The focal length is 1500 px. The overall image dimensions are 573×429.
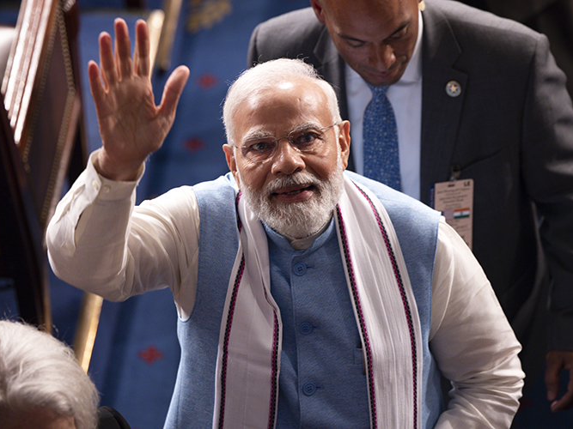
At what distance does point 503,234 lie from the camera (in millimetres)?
4356

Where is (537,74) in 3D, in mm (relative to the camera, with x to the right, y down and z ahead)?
(681, -381, 4059)

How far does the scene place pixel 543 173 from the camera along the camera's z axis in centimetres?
412

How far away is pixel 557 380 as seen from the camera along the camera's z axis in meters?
4.18

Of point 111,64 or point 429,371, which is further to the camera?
point 429,371

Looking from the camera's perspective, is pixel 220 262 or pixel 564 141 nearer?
pixel 220 262

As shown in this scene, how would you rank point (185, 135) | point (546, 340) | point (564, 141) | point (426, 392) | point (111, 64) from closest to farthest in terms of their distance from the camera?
point (111, 64), point (426, 392), point (564, 141), point (546, 340), point (185, 135)

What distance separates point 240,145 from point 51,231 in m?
0.47

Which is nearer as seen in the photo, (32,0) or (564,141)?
(564,141)

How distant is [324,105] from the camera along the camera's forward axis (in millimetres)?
3287

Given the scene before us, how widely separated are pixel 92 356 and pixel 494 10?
2.03m

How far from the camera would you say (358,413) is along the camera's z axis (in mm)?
3271

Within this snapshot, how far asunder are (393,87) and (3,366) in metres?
1.84

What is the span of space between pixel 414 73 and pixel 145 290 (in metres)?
1.21

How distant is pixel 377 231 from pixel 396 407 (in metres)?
0.40

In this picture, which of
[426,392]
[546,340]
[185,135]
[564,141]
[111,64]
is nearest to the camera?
[111,64]

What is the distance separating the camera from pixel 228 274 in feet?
10.7

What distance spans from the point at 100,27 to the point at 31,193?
3.06 m

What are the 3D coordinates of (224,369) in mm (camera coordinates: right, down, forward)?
(-133, 334, 3225)

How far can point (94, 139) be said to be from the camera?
22.9 feet

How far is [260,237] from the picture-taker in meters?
3.30

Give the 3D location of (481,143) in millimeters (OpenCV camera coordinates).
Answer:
(543, -197, 4165)

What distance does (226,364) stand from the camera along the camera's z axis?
3223 mm
